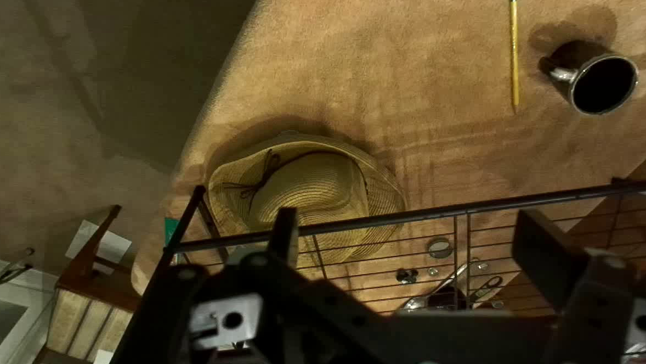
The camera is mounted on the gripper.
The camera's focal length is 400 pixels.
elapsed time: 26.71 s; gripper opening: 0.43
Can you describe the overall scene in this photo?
The camera looks down at a table with a tan covering, where a woven hat, a mug and a thin yellow stick-like item are laid out. A dark wire rack holding small items such as scissors crosses the lower part of the view, with dark gripper parts in front of it. A darker floor and some wooden furniture show on the left.
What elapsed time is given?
The elapsed time is 26.71 s.
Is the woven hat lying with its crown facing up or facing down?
Crown facing up
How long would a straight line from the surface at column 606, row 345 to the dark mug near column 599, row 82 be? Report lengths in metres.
0.526
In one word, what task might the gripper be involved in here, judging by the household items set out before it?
Tidying
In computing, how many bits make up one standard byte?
One standard byte is made up of eight bits.
